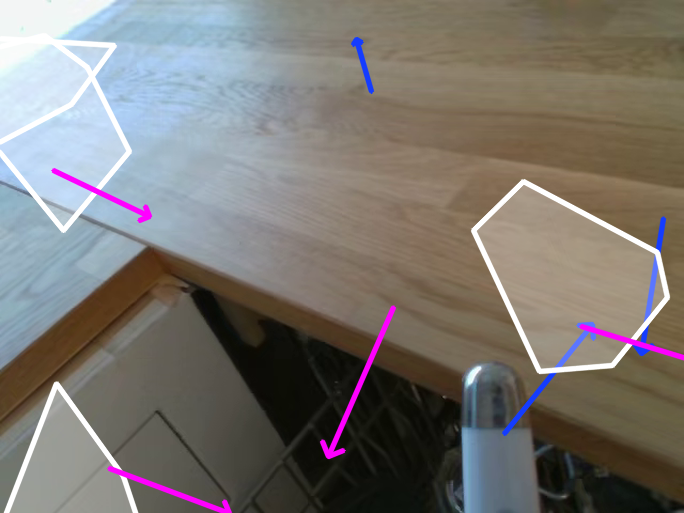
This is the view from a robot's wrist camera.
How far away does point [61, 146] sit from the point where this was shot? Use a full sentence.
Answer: Seen from the camera, point [61, 146] lies at a depth of 63.0 cm.
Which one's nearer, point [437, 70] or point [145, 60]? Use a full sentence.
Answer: For point [437, 70] versus point [145, 60], closer to the camera is point [437, 70].
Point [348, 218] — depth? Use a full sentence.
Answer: As far as I can tell, point [348, 218] is 39.7 cm from the camera.
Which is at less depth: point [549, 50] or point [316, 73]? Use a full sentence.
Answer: Comparing point [549, 50] and point [316, 73], the smaller distance from the camera belongs to point [549, 50].
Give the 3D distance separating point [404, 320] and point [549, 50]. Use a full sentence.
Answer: The distance of point [404, 320] from point [549, 50] is about 27.4 cm.
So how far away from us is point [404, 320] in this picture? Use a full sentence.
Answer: From the viewpoint of this photo, point [404, 320] is 31.9 cm away.
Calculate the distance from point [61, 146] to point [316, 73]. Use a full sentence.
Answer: Between point [61, 146] and point [316, 73], the distance is 26.4 cm.
